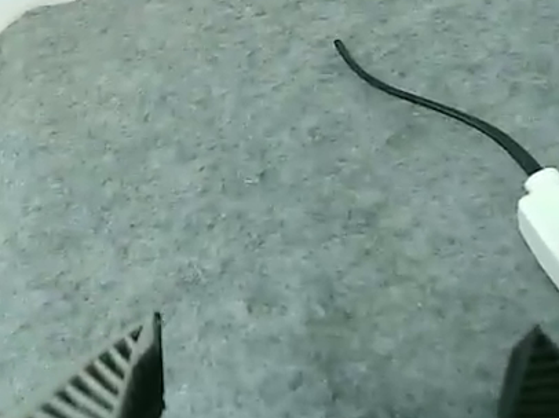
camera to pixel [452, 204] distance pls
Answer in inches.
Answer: Roughly 9.6 in from the viewpoint.
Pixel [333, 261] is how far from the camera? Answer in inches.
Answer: Estimated at 9.5 in.
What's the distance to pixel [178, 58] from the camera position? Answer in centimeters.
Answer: 34.8 cm, roughly.
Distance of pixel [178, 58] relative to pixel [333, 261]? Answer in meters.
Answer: It's about 0.169 m.
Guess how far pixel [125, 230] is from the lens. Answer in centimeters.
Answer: Pixel [125, 230] sits about 27.9 cm away.
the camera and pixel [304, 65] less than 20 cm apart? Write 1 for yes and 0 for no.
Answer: 0
